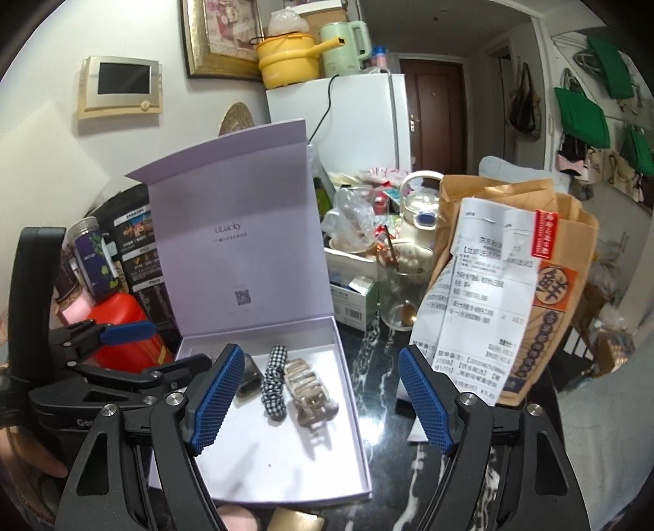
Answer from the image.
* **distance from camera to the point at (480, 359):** 7.4 in
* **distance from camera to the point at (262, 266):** 12.0 in
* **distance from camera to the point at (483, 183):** 7.7 in
